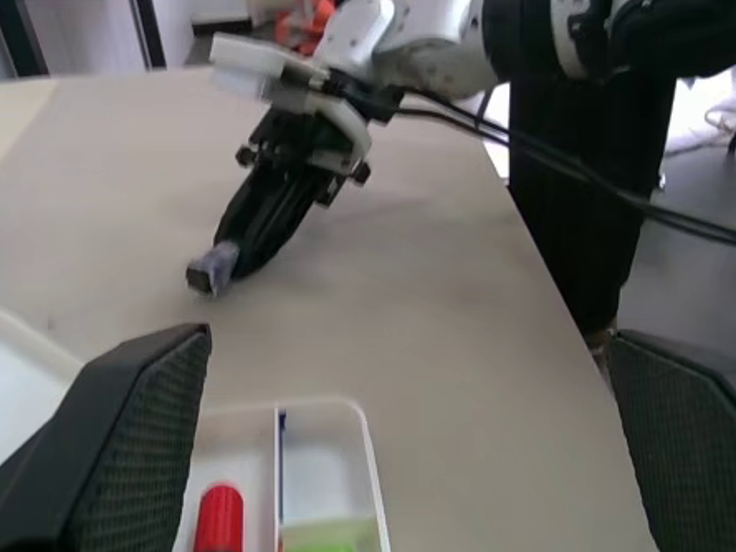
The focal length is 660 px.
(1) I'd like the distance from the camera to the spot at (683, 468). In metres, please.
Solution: About 0.079 meters
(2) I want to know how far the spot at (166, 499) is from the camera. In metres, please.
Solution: About 0.079 meters
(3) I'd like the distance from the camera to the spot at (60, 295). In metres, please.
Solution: About 0.380 meters
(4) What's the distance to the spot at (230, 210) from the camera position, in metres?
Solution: About 0.387 meters
